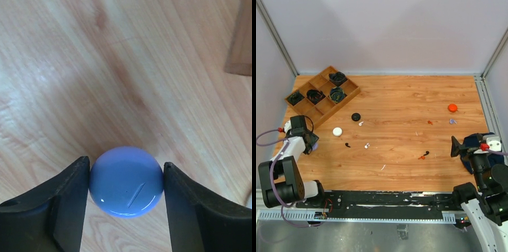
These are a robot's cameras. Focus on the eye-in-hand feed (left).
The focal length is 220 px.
the blue round charging case near column 126, row 182 distance from viewpoint	0.13 m
the blue round charging case near column 126, row 182 width	0.05 m
